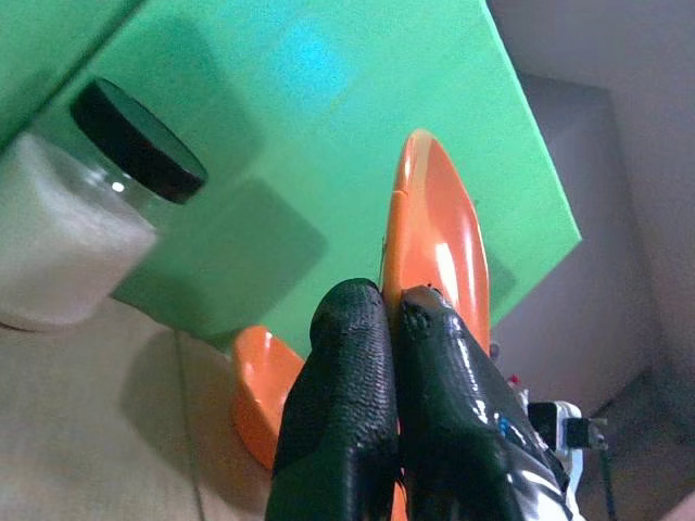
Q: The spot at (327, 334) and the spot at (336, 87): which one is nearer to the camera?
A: spot at (327, 334)
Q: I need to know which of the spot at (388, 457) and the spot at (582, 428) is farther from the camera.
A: spot at (582, 428)
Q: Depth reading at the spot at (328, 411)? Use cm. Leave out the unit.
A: 6.0
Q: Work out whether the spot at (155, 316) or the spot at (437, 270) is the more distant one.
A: spot at (155, 316)
